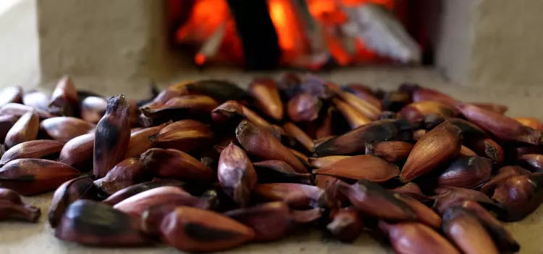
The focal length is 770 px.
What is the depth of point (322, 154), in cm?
45.8
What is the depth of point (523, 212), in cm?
40.8
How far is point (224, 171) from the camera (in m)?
0.401
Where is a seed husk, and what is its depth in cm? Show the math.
Position in the image: (158, 199)
Opposite edges: (113, 206), (207, 200)
Size in pixels = √((207 - 113)² + (206 - 200)²) = 94 px
Real size ≈ 4.7 cm
Depth = focal length · real size / size in pixels = 770 · 4.7 / 94 = 38.5 cm
